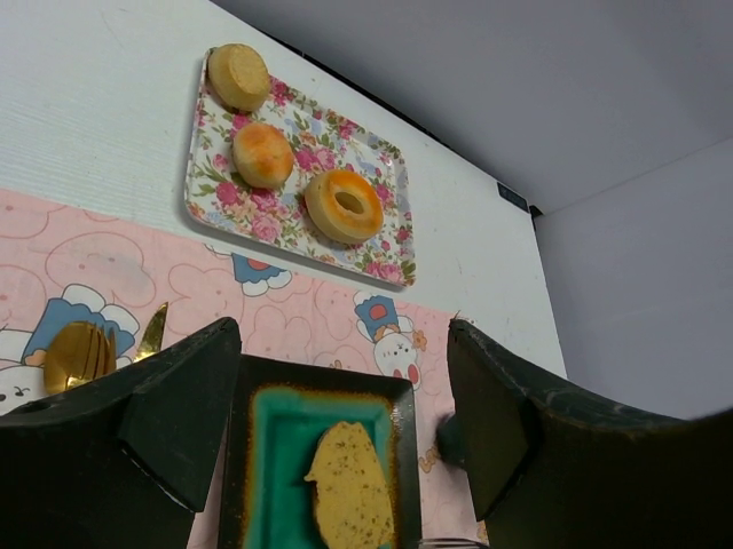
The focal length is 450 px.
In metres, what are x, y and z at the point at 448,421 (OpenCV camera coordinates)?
(0.103, 0.162, 0.510)

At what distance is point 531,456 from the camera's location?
7.7 centimetres

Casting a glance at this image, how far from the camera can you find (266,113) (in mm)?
502

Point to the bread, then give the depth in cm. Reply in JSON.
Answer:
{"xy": [349, 485], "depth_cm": 38.1}

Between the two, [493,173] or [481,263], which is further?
[493,173]

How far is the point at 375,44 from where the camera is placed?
61.2cm

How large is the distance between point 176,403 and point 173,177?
1.145 ft

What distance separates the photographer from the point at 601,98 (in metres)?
0.69

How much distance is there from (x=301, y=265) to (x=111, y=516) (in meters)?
0.40

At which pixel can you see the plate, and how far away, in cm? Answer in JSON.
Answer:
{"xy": [321, 372], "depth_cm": 41.1}

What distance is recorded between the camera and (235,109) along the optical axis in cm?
47.3

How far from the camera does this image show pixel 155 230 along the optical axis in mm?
372

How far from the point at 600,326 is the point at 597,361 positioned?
0.216 ft

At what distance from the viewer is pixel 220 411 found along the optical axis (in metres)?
0.13

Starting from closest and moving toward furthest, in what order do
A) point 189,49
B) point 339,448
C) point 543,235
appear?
point 339,448
point 189,49
point 543,235

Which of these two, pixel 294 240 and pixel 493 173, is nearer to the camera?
pixel 294 240

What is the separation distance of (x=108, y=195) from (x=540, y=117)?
649 mm

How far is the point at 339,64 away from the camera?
643mm

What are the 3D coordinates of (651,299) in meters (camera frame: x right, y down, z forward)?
(0.510, 0.035, 0.774)
